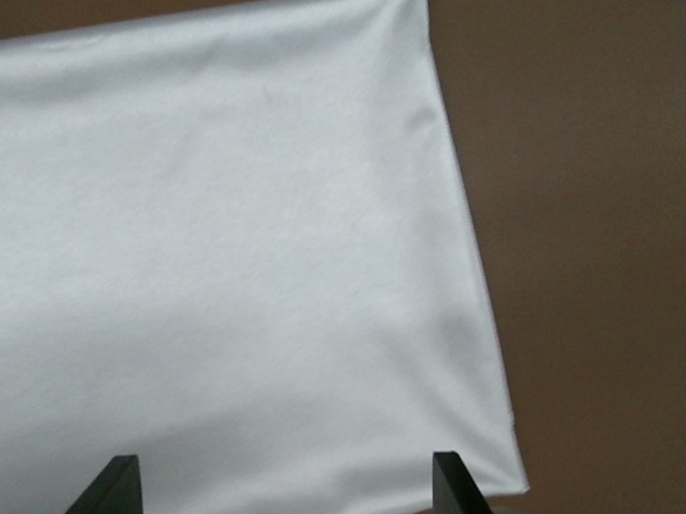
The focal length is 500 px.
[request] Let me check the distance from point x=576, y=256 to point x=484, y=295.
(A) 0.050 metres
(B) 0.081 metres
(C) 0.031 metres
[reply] B
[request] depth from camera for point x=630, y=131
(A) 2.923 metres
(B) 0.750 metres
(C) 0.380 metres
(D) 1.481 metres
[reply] C
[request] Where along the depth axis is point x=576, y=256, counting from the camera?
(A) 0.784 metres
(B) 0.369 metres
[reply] B
